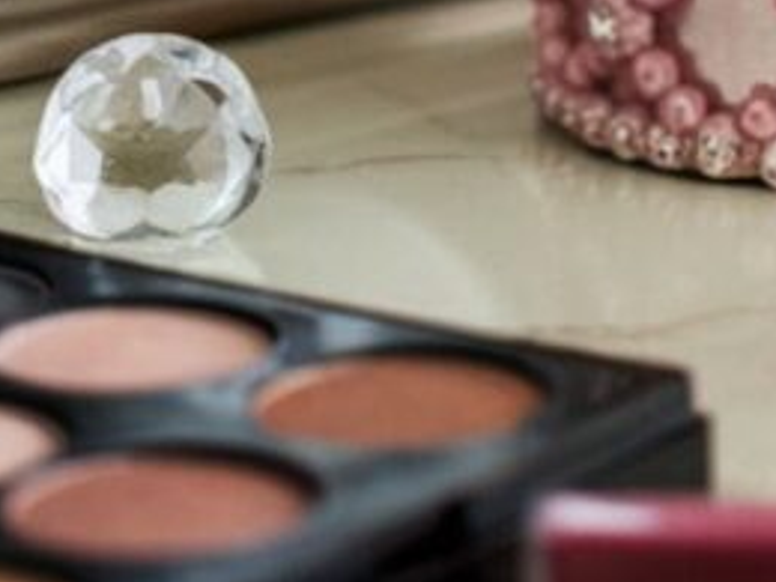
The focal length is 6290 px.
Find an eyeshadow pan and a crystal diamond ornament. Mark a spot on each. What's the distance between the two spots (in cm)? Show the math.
Eyeshadow pan: at (156, 505), depth ≈ 55.9 cm
Crystal diamond ornament: at (150, 141), depth ≈ 65.7 cm
Gap in the image plane ≈ 2.3 cm
Depth gap = 65.7 - 55.9 = 9.8 cm
Distance = √(gap in the image plane² + depth gap²) = √(2.3² + 9.8²) = 10.1 cm
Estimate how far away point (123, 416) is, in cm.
57.4
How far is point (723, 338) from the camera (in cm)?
63.0
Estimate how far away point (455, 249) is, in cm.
65.9
